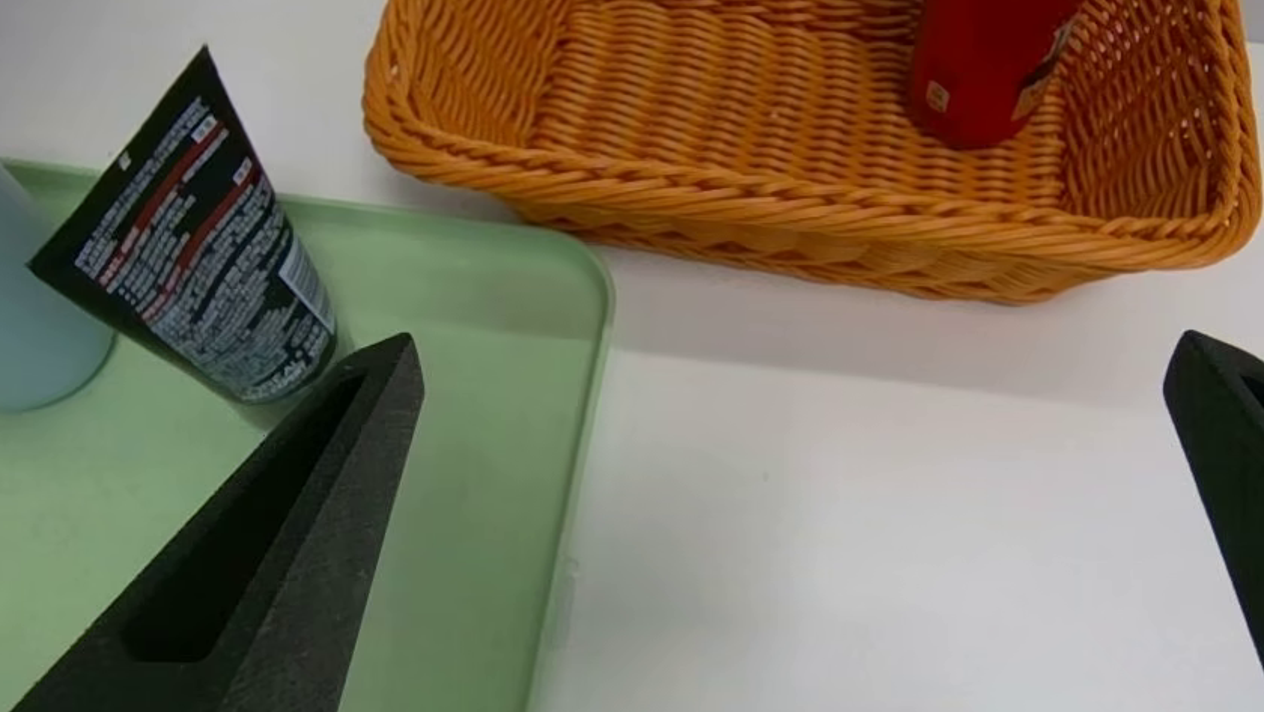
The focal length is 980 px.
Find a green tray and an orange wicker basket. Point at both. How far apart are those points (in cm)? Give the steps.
Green tray: at (26, 503), depth ≈ 34.3 cm
Orange wicker basket: at (641, 51), depth ≈ 43.0 cm
Difference in the image plane ≈ 28.5 cm
Depth difference = 43.0 - 34.3 = 8.7 cm
Total distance = √(difference in the image plane² + depth difference²) = √(28.5² + 8.7²) = 29.8 cm
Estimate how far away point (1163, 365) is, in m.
0.387
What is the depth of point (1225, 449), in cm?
10.4
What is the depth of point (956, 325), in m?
0.391
